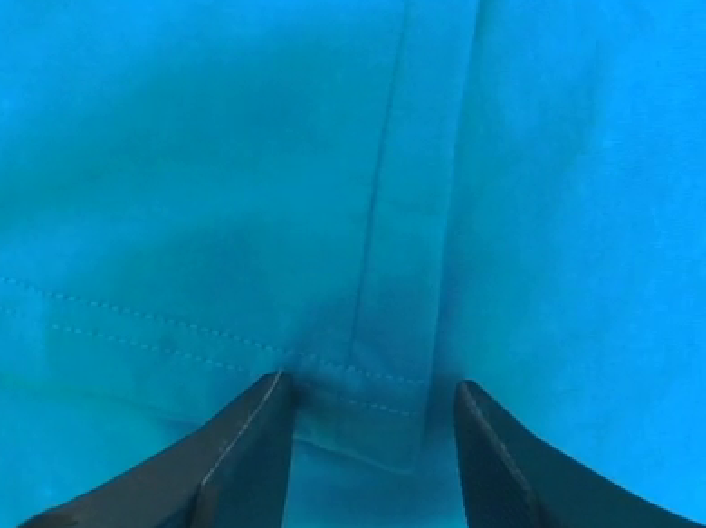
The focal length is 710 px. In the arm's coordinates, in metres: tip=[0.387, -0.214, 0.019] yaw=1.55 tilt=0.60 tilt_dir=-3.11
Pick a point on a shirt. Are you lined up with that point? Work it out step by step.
Shirt: pixel (408, 230)
Spot straight below the gripper: (368, 394)
Offset right in the image ≈ 0.007 m
Offset up in the image ≈ 0.034 m
Image right, in the arm's axes = (cos(yaw), sin(yaw)) = (cos(1.55), sin(1.55)) = (0.021, 1.000)
Image up, in the arm's axes = (-sin(yaw), cos(yaw)) = (-1.000, 0.021)
Move = offset right × image right + offset up × image up = 0.007 × (0.021, 1.000) + 0.034 × (-1.000, 0.021) = (-0.034, 0.008) m
Goal = tip + move = (0.387, -0.214) + (-0.034, 0.008) = (0.353, -0.206) m
Length of the move = √((-0.034)² + 0.008²) = 0.035 m
Lined up (within 0.02 m)? 0.035 ≥ 0.02, so no
